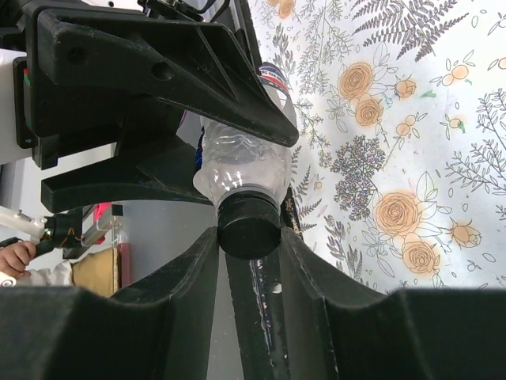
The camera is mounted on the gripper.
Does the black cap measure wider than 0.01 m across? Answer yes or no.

Yes

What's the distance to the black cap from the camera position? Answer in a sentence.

Measured from the camera, the black cap is 0.14 m away.

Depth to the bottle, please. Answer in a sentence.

The range from the camera to the bottle is 0.16 m.

